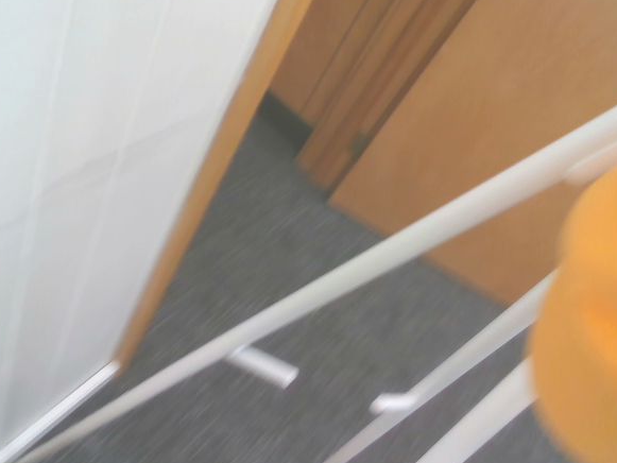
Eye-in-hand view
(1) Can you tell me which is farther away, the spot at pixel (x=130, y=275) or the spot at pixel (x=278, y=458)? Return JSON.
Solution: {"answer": "spot at pixel (x=278, y=458)"}
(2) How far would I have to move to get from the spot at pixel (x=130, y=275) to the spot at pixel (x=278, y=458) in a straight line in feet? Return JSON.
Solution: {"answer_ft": 2.6}
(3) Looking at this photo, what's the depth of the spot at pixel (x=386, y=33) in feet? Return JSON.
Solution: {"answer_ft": 5.3}
